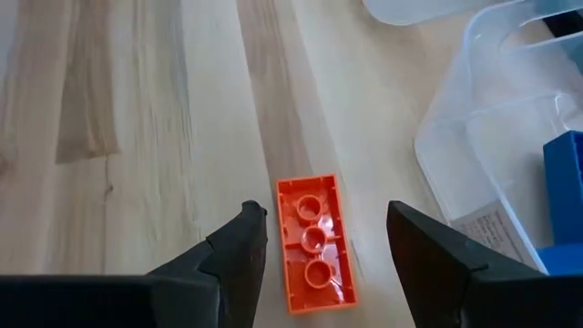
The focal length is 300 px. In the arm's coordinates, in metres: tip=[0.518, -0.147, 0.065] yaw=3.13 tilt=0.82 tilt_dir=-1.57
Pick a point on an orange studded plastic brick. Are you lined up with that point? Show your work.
Orange studded plastic brick: pixel (316, 259)
Spot straight below the gripper: (320, 241)
Error right in the picture ≈ -0.002 m
Error up in the picture ≈ -0.008 m
Picture right, in the arm's axes = (cos(yaw), sin(yaw)) = (cos(3.13), sin(3.13)) = (-1.000, 0.012)
Picture up, in the arm's axes = (-sin(yaw), cos(yaw)) = (-0.012, -1.000)
Move = error right * picture right + error up * picture up = -0.002 * (-1.000, 0.012) + (-0.008) * (-0.012, -1.000) = (0.002, 0.008) m
Goal = tip + move = (0.518, -0.147) + (0.002, 0.008) = (0.520, -0.139) m
Distance to move = sqrt(0.002^2 + 0.008^2) = 0.008 m
Lined up (within 0.02 m)? 0.008 < 0.02, so yes
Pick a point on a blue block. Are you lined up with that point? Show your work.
Blue block: pixel (563, 149)
Spot straight below the gripper: (320, 241)
Error right in the picture ≈ 0.131 m
Error up in the picture ≈ 0.048 m
Picture right, in the arm's axes = (cos(yaw), sin(yaw)) = (cos(3.13), sin(3.13)) = (-1.000, 0.012)
Picture up, in the arm's axes = (-sin(yaw), cos(yaw)) = (-0.012, -1.000)
Move = error right * picture right + error up * picture up = 0.131 * (-1.000, 0.012) + 0.048 * (-0.012, -1.000) = (-0.132, -0.046) m
Goal = tip + move = (0.518, -0.147) + (-0.132, -0.046) = (0.386, -0.193) m
Distance to move = sqrt((-0.132)^2 + (-0.046)^2) = 0.140 m
Lined up (within 0.02 m)? 0.140 >= 0.02, so no
